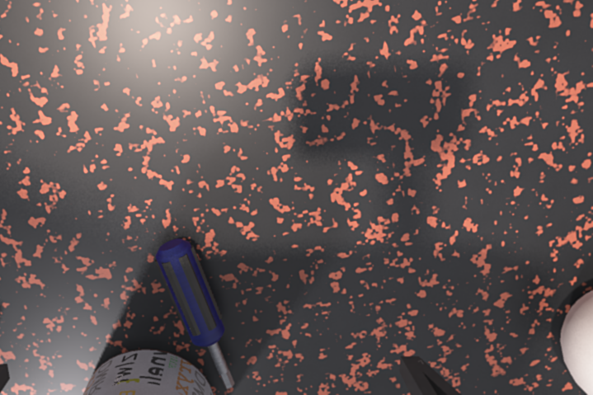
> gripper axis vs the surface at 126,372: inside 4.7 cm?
no
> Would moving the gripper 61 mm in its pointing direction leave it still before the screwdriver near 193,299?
yes
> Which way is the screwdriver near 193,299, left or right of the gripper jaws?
Going by the photo, left.
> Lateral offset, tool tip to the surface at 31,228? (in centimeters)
It's 9.9 cm left.
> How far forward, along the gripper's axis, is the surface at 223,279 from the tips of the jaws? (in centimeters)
13.6 cm along the approach axis.
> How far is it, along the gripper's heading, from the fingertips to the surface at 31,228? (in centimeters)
13.5 cm ahead.
